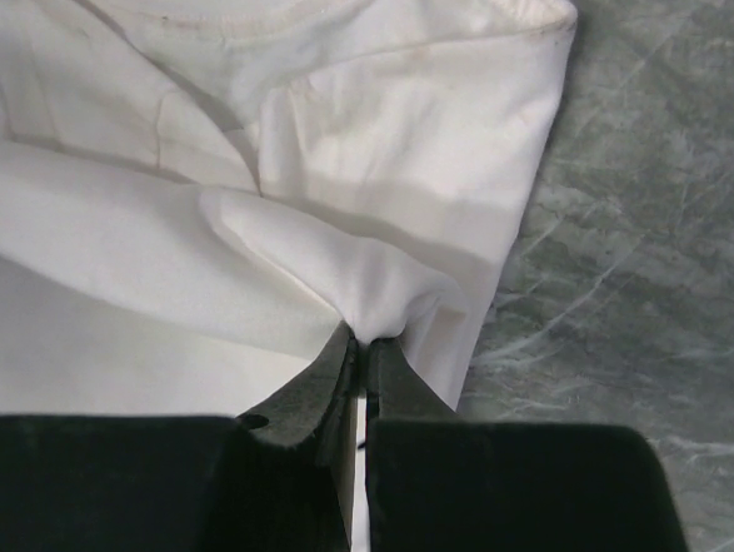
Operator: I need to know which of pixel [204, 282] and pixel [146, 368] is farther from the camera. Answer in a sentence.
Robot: I think pixel [146, 368].
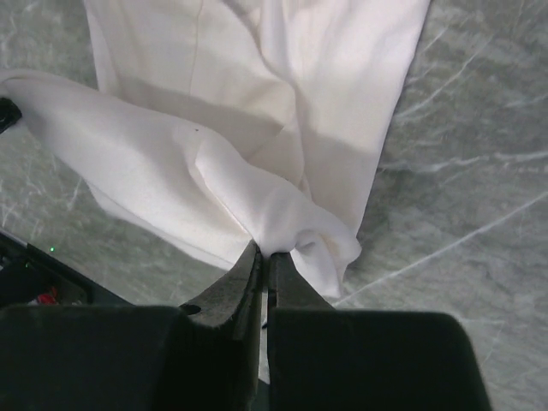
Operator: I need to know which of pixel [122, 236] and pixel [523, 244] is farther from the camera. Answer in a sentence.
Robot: I think pixel [122, 236].
